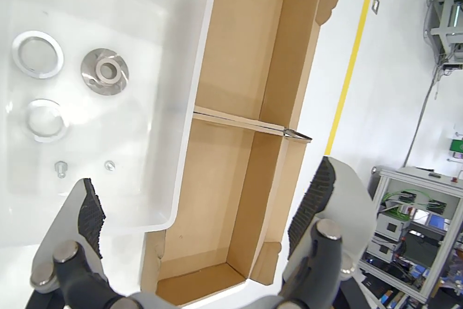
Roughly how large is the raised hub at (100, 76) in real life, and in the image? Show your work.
Physical size ≈ 5.5 cm
Edge pixels: (89, 88), (120, 56)
Apparent size = √((120 - 89)² + (88 - 56)²) = 45 px
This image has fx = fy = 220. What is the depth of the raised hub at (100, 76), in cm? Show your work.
Distance = focal length · physical size / apparent size = 220 · 5.5 / 45 = 26.9 cm
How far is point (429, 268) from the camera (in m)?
2.48
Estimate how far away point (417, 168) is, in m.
2.74
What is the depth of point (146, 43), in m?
0.30
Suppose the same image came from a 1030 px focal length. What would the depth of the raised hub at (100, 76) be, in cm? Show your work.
Distance = focal length · physical size / apparent size = 1030 · 5.5 / 45 = 125.9 cm
